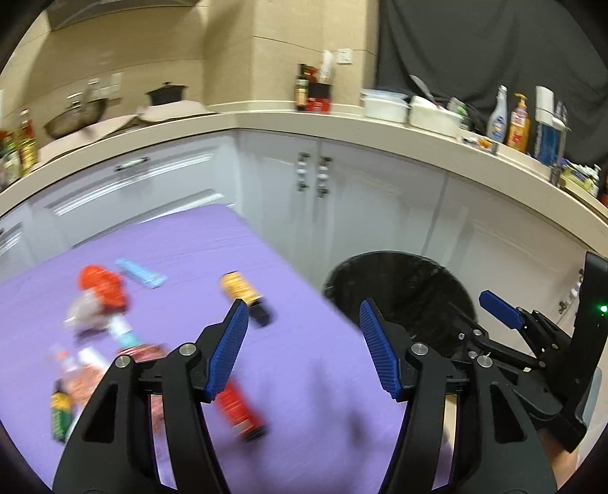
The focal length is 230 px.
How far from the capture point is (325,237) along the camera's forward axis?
72.2 cm

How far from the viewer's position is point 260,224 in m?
0.939

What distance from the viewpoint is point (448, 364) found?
0.216 feet

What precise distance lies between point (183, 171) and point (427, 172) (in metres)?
0.745

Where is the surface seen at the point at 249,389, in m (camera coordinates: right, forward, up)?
(-0.046, 0.164, -0.119)

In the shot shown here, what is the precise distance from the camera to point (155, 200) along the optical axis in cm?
67.0

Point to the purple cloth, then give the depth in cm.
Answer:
[190, 242], 33.3 cm

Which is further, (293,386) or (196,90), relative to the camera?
(196,90)

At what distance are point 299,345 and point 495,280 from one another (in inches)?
18.59

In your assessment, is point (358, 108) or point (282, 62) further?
point (358, 108)

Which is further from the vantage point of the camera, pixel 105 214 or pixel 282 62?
pixel 282 62

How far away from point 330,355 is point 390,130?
43.7 cm

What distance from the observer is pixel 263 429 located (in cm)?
12.9

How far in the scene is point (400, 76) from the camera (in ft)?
2.726

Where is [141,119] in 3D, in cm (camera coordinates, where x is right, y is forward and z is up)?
(-53.4, 54.0, 40.9)

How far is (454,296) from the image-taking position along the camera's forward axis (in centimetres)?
38.5

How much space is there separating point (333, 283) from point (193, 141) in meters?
0.672

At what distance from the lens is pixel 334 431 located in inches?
5.40
